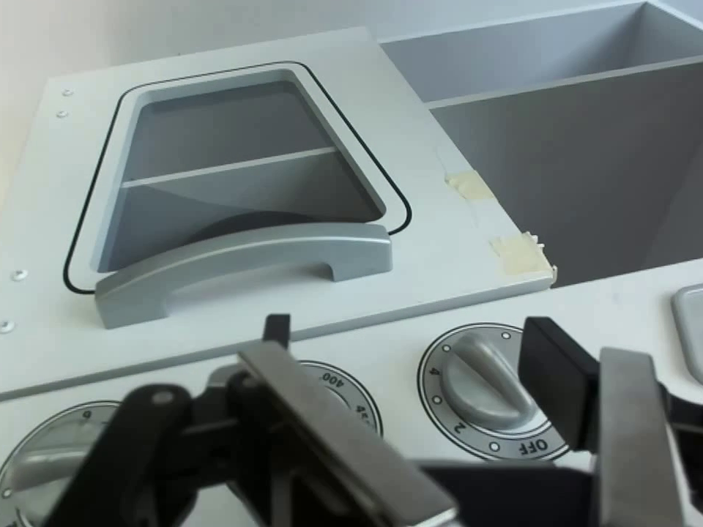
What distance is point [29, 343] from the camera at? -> About 8.3 in
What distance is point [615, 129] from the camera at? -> About 16.1 in
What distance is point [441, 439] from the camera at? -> About 7.1 in
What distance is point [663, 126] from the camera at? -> About 16.5 in
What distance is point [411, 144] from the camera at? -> About 12.0 in
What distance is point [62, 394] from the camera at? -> About 7.6 in
